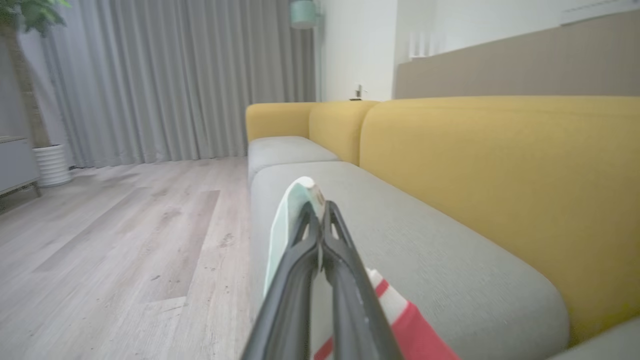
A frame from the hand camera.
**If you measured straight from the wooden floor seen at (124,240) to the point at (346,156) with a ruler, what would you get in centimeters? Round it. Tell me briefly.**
129 centimeters

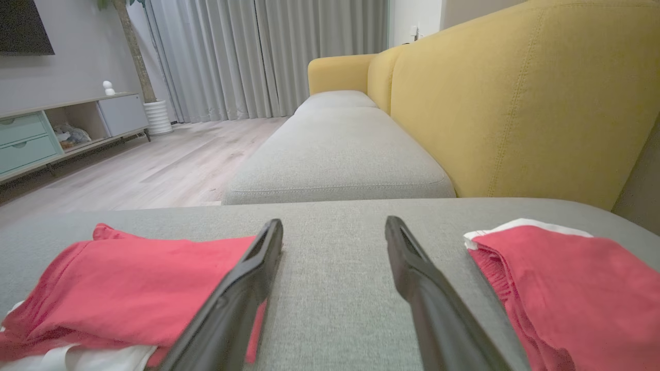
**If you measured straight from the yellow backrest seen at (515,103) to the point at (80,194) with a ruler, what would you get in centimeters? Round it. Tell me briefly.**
210 centimeters

